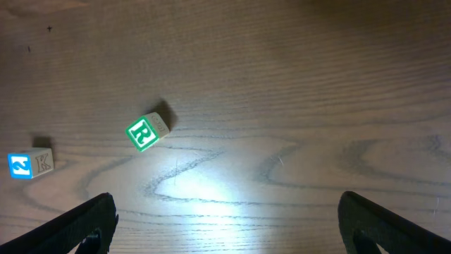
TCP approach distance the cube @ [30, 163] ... 6 inches
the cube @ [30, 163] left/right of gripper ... left
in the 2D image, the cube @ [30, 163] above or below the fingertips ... above
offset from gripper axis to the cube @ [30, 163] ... left by 9 inches / down by 3 inches
